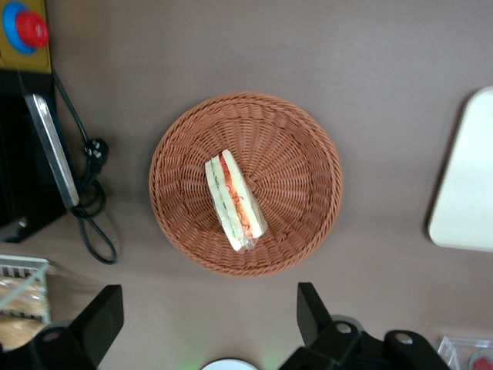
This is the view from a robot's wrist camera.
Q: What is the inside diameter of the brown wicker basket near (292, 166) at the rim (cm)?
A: 27.5 cm
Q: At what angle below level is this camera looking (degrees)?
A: 73°
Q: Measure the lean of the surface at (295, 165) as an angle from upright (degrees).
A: 79°
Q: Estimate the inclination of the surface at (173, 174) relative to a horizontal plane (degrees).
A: 57°
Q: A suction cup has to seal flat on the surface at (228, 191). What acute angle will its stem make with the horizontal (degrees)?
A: 47°
